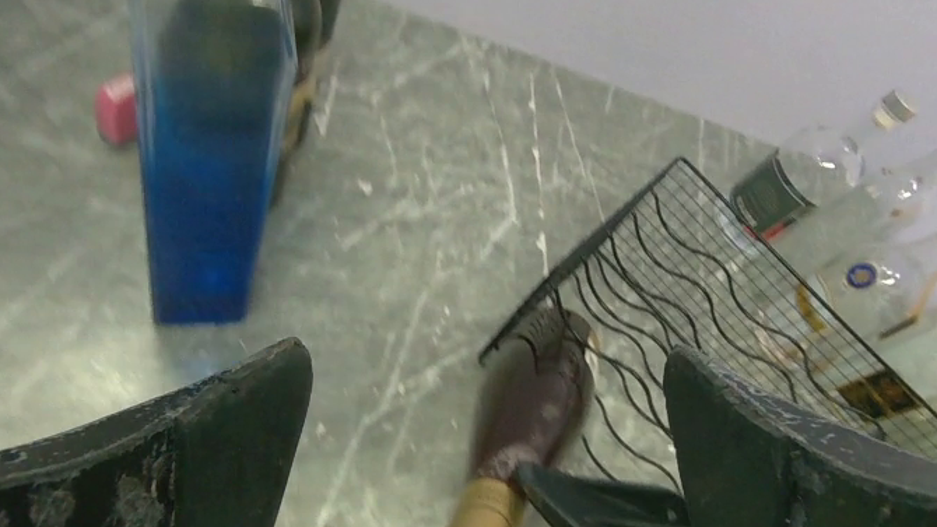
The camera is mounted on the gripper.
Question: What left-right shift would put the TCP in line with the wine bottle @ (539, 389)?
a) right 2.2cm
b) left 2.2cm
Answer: a

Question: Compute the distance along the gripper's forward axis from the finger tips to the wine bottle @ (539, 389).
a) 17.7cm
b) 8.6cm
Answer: b

